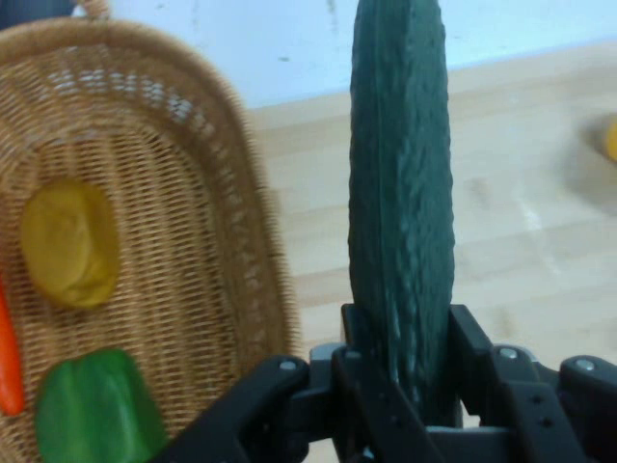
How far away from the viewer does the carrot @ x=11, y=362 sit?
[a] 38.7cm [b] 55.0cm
[a]

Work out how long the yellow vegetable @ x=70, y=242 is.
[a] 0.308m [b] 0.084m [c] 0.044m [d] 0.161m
[b]

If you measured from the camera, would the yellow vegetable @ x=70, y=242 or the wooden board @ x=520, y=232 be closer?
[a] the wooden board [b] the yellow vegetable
[b]

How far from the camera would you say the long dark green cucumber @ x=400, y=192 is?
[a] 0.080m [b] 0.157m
[b]

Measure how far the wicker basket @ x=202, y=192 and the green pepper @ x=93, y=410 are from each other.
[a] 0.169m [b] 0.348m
[a]

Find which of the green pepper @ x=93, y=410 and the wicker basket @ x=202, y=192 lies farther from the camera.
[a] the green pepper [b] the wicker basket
[b]

